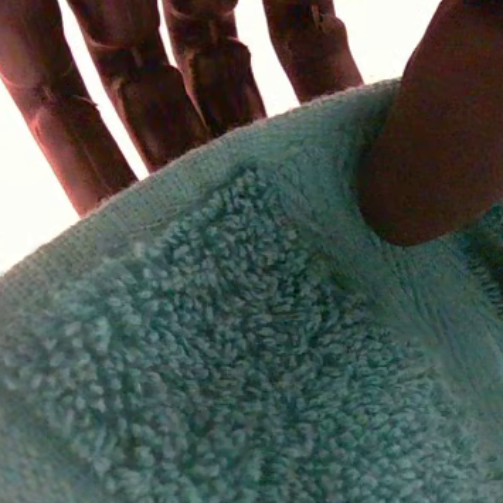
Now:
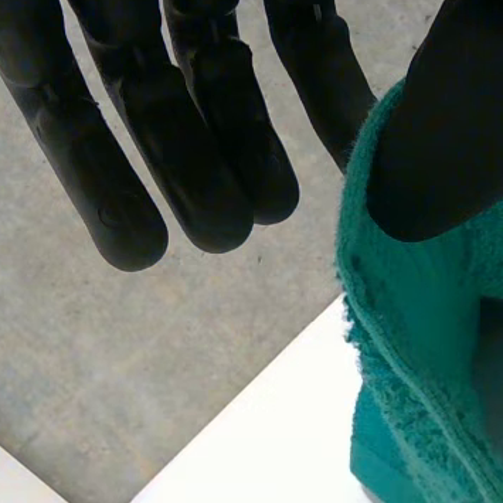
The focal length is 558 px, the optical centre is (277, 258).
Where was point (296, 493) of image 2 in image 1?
out of view
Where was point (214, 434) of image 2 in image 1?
out of view
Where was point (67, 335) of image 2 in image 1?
out of view
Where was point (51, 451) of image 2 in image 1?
out of view
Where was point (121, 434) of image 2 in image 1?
out of view
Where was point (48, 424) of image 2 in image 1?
out of view
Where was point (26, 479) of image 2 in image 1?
out of view
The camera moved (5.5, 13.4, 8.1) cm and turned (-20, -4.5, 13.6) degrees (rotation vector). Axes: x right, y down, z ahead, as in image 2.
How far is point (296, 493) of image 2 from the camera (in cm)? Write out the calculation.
Match in image 1: out of view, so can't triangulate
Depth ≈ 40.3 cm
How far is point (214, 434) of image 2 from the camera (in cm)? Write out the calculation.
Match in image 1: out of view, so can't triangulate
Depth ≈ 62.4 cm
